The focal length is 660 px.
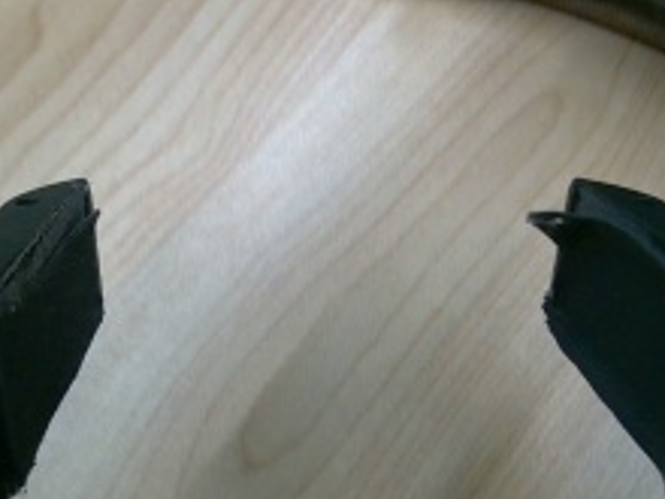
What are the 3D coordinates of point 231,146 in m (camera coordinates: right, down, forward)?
(-0.024, -0.025, 0.155)

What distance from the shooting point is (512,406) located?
0.414 ft

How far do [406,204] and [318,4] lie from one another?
0.207 feet

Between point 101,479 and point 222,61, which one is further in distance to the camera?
point 222,61

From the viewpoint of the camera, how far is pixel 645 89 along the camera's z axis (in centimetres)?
15.2

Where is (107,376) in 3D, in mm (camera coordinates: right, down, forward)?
(-47, 26, 134)

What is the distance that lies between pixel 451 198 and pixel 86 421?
9.0cm

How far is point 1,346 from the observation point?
0.068m

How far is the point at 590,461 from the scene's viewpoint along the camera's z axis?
12.1cm

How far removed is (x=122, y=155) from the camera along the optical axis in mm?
156

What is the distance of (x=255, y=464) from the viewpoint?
0.410 feet

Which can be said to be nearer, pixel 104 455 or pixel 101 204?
pixel 104 455

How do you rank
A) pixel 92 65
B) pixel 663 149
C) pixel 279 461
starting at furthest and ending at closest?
pixel 92 65 → pixel 663 149 → pixel 279 461

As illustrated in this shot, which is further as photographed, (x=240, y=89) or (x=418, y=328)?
(x=240, y=89)

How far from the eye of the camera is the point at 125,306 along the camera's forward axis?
140 mm

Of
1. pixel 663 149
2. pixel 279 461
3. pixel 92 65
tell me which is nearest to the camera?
pixel 279 461

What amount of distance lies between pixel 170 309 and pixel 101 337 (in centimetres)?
1.6

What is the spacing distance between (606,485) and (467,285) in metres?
0.043

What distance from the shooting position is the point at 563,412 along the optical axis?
0.125 meters

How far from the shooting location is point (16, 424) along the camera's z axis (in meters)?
0.071

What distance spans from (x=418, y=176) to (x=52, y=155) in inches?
3.52

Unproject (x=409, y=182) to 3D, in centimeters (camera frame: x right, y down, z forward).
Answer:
(1.7, -1.5, 14.7)

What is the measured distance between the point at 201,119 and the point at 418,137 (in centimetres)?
5.3
